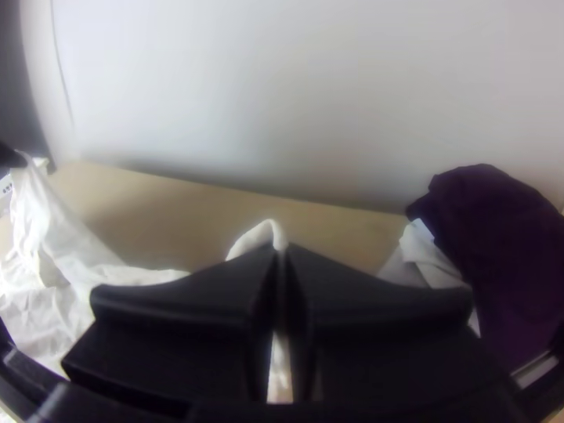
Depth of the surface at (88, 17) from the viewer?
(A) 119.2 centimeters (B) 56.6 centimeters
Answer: (B)
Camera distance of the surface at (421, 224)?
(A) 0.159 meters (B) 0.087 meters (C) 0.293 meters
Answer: (C)
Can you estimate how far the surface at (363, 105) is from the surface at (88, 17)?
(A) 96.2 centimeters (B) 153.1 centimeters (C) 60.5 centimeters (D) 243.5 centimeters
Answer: (A)
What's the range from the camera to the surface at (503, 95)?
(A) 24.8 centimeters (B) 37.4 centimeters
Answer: (B)
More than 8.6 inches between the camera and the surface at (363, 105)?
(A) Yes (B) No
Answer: (A)
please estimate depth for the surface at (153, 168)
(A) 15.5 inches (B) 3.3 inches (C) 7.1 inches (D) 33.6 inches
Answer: (D)
